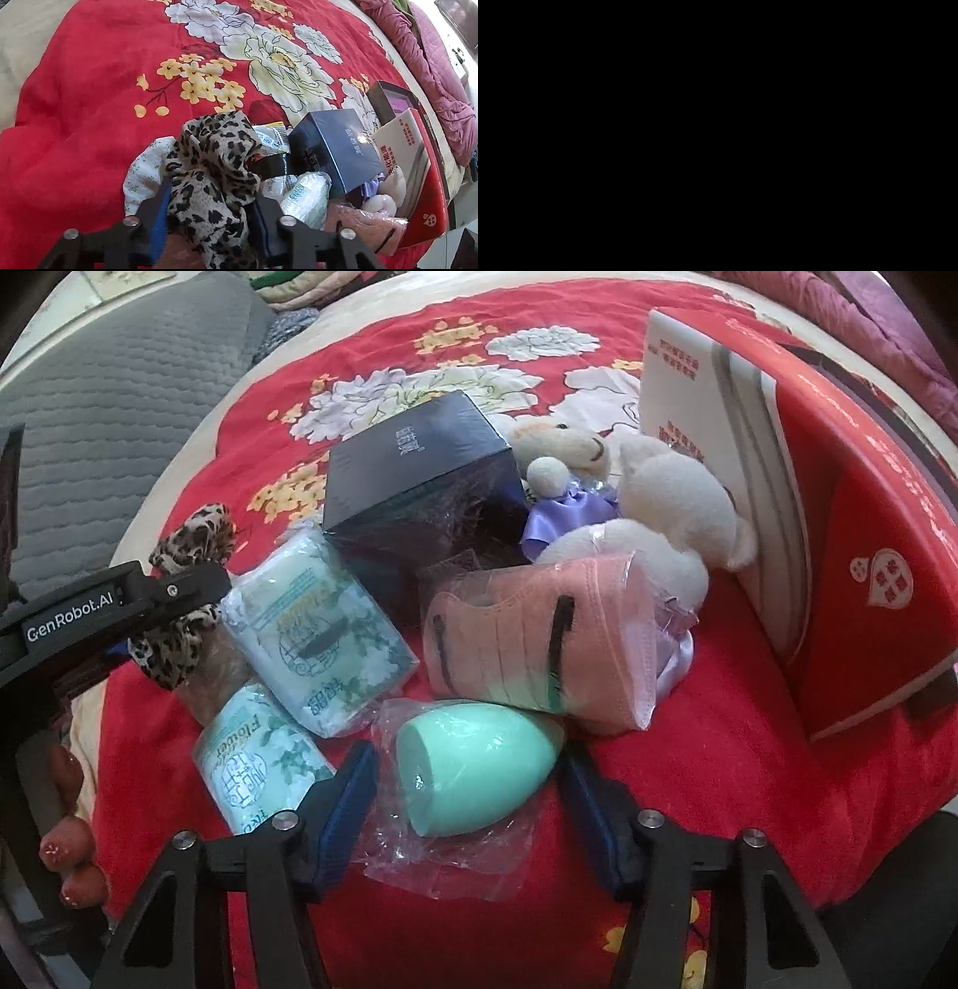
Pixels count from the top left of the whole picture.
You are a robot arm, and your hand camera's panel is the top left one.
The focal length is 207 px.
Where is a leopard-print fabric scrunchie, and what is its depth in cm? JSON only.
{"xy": [213, 172], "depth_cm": 10.5}
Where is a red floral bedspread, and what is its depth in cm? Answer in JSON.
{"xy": [85, 102], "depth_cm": 16.5}
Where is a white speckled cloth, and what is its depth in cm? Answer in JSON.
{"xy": [145, 172], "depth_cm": 12.5}
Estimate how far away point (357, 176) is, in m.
0.135
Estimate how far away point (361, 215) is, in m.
0.145
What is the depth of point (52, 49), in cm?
16.8
